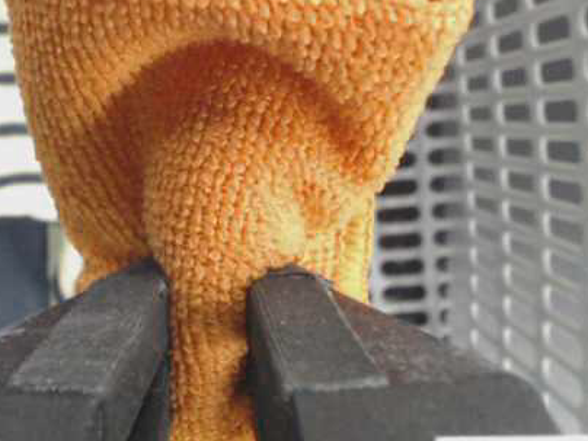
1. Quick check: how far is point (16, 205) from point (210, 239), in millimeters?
243mm
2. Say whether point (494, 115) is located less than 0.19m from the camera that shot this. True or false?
False
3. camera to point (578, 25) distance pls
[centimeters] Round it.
34cm
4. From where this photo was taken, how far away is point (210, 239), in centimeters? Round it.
14cm
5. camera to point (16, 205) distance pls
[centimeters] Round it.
36cm
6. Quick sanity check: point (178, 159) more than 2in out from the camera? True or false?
True
